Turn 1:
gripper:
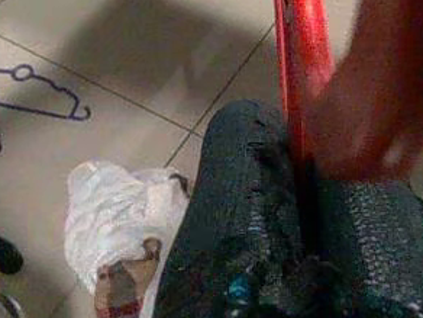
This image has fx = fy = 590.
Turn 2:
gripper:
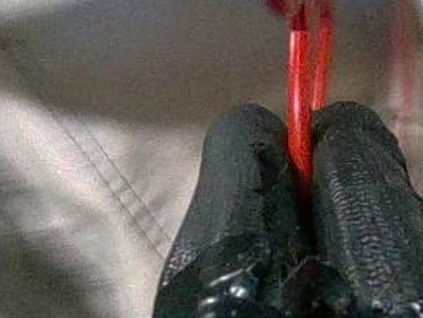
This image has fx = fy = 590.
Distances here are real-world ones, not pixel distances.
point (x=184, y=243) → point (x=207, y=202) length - 0.2 in
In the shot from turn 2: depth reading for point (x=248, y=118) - 3.3 in
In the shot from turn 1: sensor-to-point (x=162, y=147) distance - 40.6 in
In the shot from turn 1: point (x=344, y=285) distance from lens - 2.4 in
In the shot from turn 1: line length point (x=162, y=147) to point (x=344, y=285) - 38.4 in
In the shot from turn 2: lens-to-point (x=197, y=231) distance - 2.7 in
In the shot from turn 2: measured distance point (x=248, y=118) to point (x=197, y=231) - 0.8 in
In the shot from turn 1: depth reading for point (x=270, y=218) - 2.6 in
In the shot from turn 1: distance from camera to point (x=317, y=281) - 2.5 in
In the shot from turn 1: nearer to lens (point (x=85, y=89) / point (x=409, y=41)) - point (x=409, y=41)
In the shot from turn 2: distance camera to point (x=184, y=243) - 2.8 in
